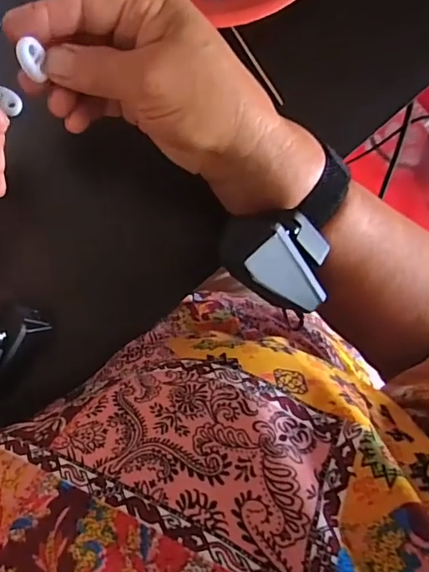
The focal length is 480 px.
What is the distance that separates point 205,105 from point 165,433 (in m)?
0.155

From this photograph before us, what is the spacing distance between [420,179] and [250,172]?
47.2cm

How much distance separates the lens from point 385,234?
29.5 centimetres

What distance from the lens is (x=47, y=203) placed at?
37.8cm

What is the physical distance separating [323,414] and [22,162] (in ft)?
0.938

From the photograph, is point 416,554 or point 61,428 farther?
point 61,428

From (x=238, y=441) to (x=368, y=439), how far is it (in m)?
0.050

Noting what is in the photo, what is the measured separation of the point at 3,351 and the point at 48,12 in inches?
7.25

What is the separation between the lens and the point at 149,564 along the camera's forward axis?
17.4 centimetres

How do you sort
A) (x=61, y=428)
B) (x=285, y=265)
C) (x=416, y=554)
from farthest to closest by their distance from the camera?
(x=285, y=265) > (x=61, y=428) > (x=416, y=554)

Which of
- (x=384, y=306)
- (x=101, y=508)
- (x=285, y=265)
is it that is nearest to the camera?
(x=101, y=508)

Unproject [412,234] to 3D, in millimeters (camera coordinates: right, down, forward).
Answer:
(108, -28, 305)

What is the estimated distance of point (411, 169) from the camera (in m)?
0.675

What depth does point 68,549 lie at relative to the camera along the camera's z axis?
0.576 ft

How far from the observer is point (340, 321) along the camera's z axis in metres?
0.342

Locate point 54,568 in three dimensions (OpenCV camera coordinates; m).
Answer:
(-0.061, 0.108, 0.172)

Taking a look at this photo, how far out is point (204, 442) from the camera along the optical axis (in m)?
0.209

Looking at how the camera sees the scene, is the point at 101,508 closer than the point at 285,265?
Yes

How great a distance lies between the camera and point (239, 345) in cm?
25.6

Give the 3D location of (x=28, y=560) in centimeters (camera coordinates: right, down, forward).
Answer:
(-7.3, 10.9, 17.6)

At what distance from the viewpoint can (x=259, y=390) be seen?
0.737 feet

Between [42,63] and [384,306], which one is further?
[384,306]

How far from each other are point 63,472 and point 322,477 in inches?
4.29
